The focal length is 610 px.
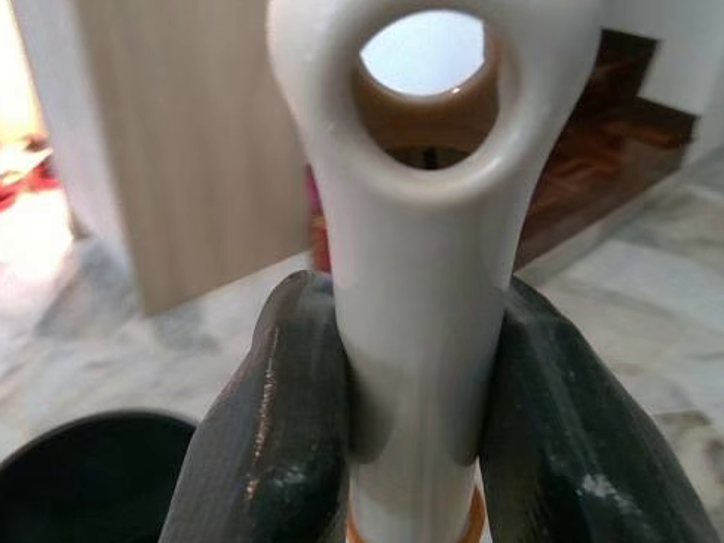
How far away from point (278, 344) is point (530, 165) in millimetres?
35

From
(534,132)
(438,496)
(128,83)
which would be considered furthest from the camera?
(128,83)

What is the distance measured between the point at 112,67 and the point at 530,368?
1.015 meters

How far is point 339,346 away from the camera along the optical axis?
7.4 centimetres

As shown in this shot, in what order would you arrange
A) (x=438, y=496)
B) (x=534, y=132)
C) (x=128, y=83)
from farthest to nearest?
(x=128, y=83)
(x=438, y=496)
(x=534, y=132)

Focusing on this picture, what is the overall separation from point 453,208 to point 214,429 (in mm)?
33

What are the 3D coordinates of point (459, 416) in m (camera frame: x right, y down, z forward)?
(0.013, 0.019, 0.079)

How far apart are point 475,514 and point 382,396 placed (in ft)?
0.134

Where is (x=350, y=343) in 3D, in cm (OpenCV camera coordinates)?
(-0.1, 0.9, 7.3)

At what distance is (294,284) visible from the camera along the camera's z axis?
0.085 m

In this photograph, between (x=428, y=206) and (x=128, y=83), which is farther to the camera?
(x=128, y=83)

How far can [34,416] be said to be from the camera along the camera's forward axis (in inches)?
39.61

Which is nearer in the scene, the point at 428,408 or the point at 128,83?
the point at 428,408

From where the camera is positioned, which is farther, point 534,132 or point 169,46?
point 169,46

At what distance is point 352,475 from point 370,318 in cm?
3.3

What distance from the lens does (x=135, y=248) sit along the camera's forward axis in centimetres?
111.8

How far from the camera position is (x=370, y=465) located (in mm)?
86

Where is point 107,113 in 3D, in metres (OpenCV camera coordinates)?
(-0.407, -0.253, 0.964)

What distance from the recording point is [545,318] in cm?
7.6

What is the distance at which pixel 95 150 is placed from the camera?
102.8 cm

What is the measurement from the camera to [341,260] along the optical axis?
0.221 ft

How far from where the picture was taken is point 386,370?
0.072 m
